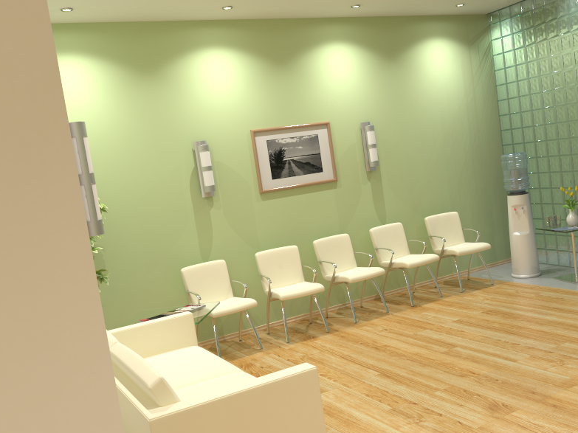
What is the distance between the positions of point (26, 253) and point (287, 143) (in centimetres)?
518

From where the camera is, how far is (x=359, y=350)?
5936 mm

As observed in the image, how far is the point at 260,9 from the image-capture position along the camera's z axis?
6750 millimetres

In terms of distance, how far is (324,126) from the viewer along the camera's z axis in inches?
297

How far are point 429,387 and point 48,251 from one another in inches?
129

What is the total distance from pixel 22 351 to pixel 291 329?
16.1 ft

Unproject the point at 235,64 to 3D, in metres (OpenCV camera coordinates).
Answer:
(-0.57, -1.62, 7.03)

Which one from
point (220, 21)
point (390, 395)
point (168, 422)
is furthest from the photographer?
point (220, 21)

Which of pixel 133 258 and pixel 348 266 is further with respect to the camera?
pixel 348 266

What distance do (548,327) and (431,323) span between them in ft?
3.78

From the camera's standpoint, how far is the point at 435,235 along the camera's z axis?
782cm

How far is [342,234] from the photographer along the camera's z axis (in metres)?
7.50

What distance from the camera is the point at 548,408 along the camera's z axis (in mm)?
4093

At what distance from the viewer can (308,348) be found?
623 cm

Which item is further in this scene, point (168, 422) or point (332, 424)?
point (332, 424)

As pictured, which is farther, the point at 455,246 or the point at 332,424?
the point at 455,246

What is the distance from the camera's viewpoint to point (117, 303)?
21.3 ft

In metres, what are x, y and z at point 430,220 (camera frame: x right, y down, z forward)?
(1.75, 0.05, 7.99)

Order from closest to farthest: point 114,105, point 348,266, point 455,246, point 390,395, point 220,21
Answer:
point 390,395, point 114,105, point 220,21, point 348,266, point 455,246

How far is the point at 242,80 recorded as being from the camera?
7072mm

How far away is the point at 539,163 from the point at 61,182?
7.12 metres

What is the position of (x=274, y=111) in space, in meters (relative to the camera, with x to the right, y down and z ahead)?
(-0.16, -1.15, 7.25)

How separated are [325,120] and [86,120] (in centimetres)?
263
